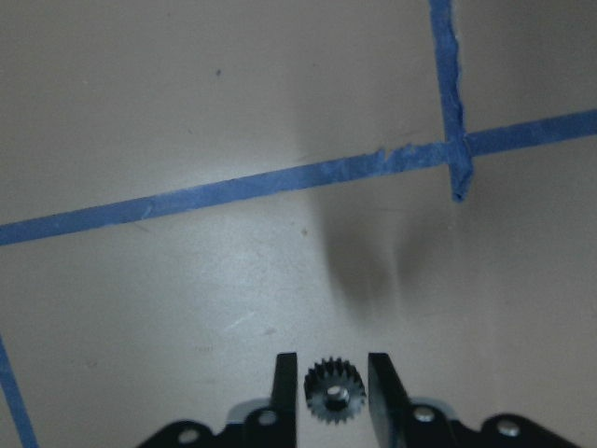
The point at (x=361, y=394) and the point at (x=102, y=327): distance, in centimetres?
About 13.5 centimetres, straight-line.
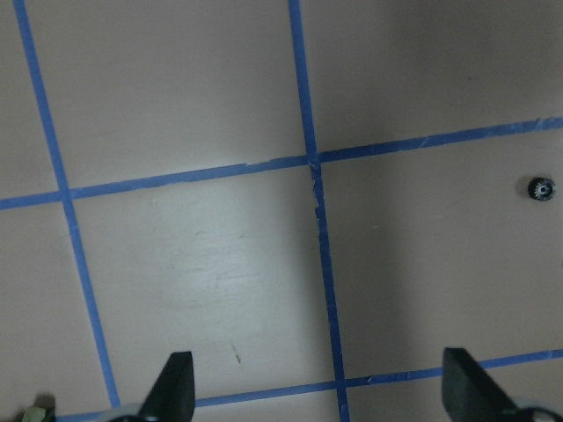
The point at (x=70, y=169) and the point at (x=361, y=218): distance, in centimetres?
About 28.1 centimetres, straight-line.
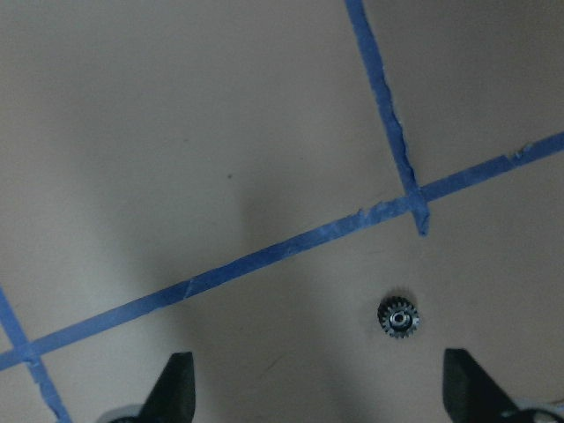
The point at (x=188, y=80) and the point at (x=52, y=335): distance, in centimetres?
About 16.7 centimetres, straight-line.
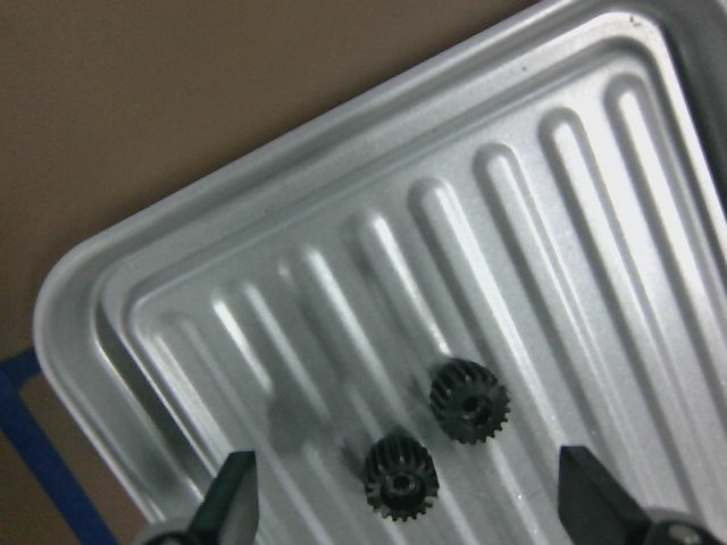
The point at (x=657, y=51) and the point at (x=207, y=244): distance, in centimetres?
About 13.5 centimetres, straight-line.
